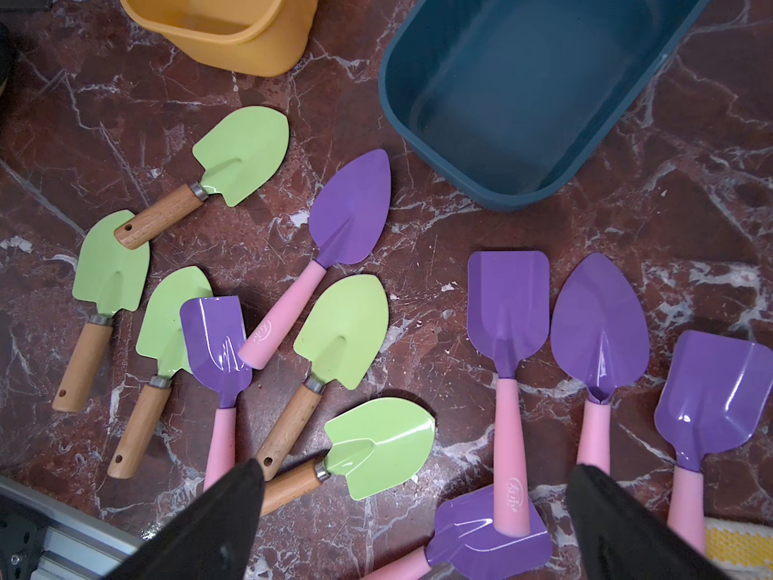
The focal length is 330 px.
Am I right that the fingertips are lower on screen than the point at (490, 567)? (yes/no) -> No.
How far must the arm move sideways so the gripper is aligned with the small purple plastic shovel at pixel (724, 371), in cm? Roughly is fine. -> right 23
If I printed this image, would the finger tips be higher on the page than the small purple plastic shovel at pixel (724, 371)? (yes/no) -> No.
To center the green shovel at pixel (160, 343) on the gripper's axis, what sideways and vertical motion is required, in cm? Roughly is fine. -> left 26, down 10
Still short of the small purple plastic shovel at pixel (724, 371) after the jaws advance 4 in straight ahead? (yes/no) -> Yes.
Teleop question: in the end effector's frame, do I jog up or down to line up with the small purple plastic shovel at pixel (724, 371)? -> down
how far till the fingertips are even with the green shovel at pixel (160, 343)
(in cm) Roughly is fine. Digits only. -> 21
